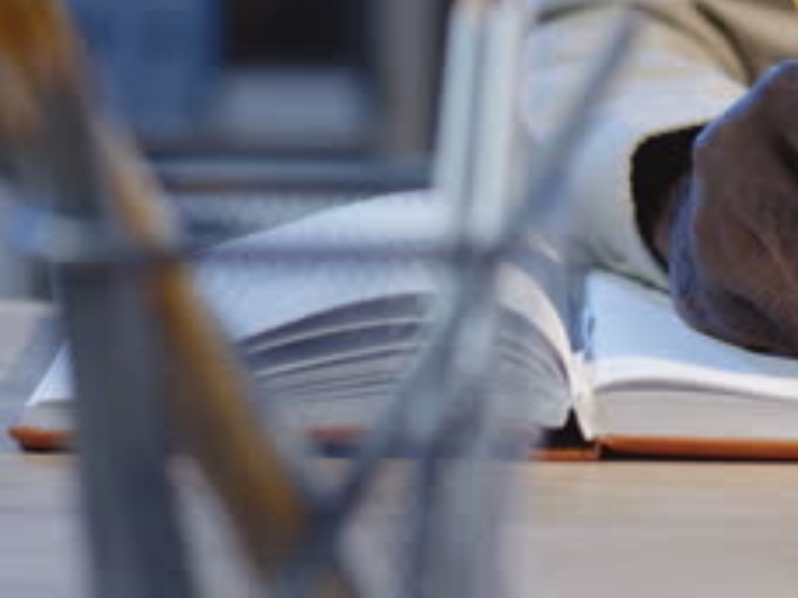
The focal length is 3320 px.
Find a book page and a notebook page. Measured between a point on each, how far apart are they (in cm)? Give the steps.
Book page: at (355, 305), depth ≈ 80.9 cm
Notebook page: at (729, 368), depth ≈ 94.4 cm
Offset in the image plane ≈ 10.2 cm
Depth offset = 94.4 - 80.9 = 13.5 cm
Total distance = sqrt(offset in the image plane^2 + depth offset^2) = sqrt(10.2^2 + 13.5^2) = 16.9 cm
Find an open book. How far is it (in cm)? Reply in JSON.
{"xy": [621, 361], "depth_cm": 93.5}
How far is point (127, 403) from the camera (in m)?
0.617
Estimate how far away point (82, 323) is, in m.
0.617
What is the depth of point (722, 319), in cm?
97.9
